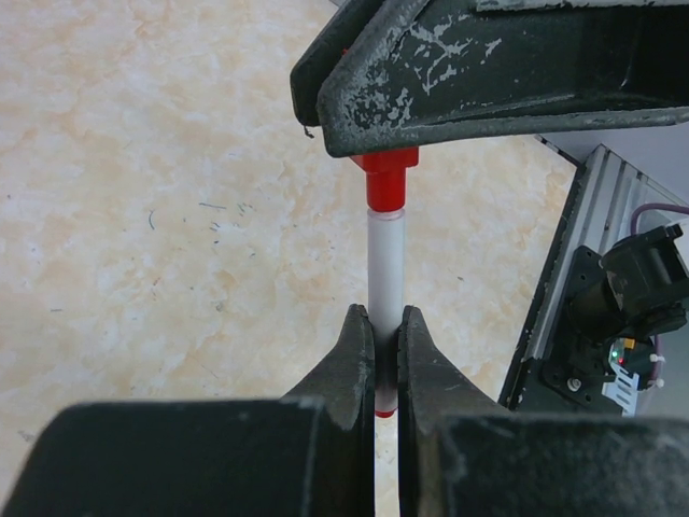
The slim white-barrelled marker pen at column 387, row 260 lies at roughly 114 mm from the camera.
Pixel column 465, row 153 is at a depth of 584 mm.
Of pixel column 506, row 242 and pixel column 141, row 223, nearest the camera position is pixel column 141, row 223.
The camera is separated from pixel column 160, row 278 by 410 mm.
Looking through the camera, pixel column 155, row 84 is about 503 mm away.
The distance separating pixel column 397, row 92 and pixel column 465, row 153 is roughly 529 mm.
Weighing pixel column 397, row 92 against pixel column 17, row 68 for camera distance, the nearer is pixel column 397, row 92.
The straight-line distance between pixel column 506, row 242 and the slim white-barrelled marker pen at column 387, row 260 is 457 mm.
